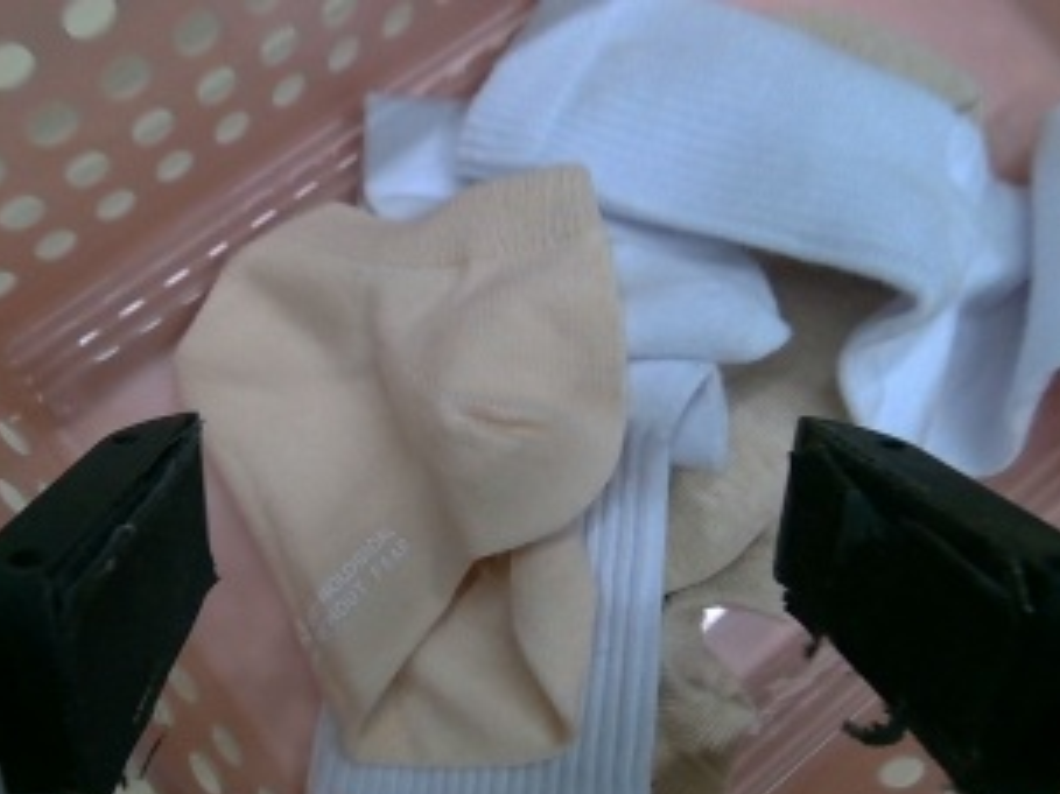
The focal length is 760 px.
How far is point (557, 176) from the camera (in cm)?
14.9
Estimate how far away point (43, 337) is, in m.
0.176
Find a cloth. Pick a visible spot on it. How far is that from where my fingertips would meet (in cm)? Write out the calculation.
Where the fingertips would meet: at (491, 470), depth ≈ 11.4 cm
Cloth: at (397, 358), depth ≈ 14.8 cm
Ahead = object depth − fingertip depth = 14.8 − 11.4 = 3.4 cm
Right of the fingertips ≈ -1.5 cm
Down from the fingertips ≈ -1.9 cm
Distance = √(ahead² + right² + down²) = √(3.4² + (-1.5)² + (-1.9)²) = 4.2 cm
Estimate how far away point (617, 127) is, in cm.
16.3
